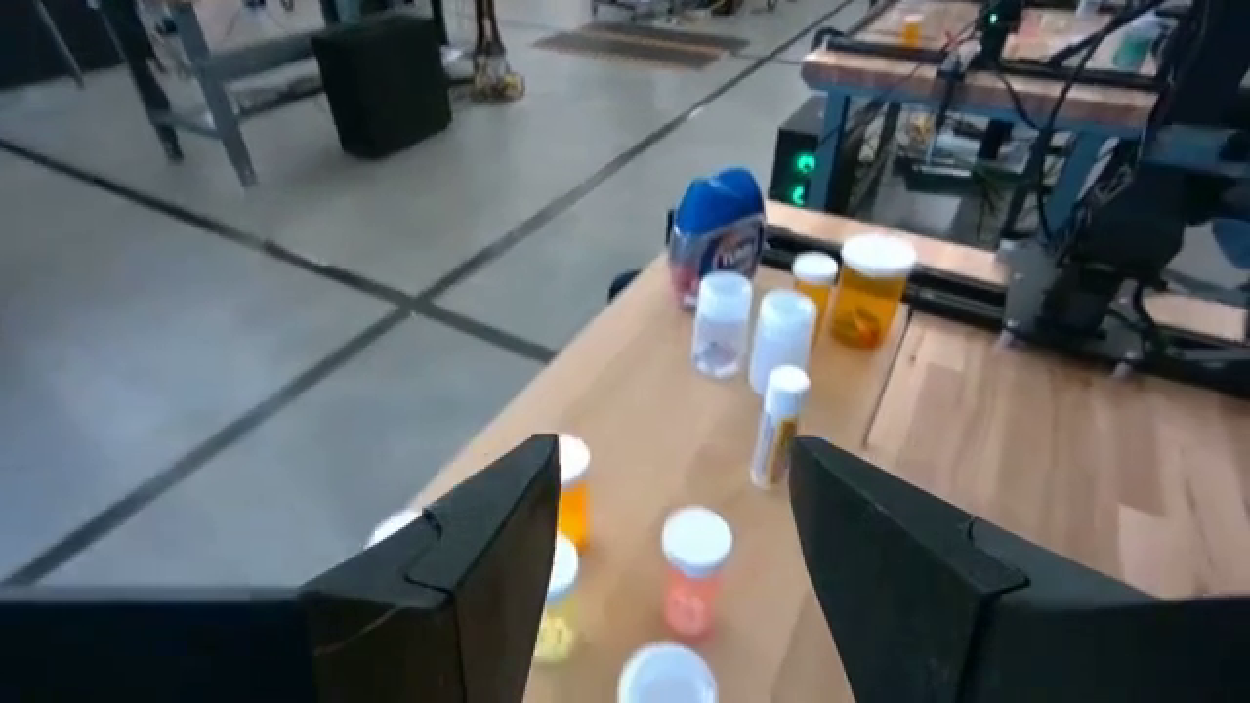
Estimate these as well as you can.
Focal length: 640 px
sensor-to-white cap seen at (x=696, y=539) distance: 24 cm.
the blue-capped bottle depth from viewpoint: 42 cm.
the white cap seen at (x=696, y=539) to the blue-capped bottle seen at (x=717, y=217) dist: 25 cm.
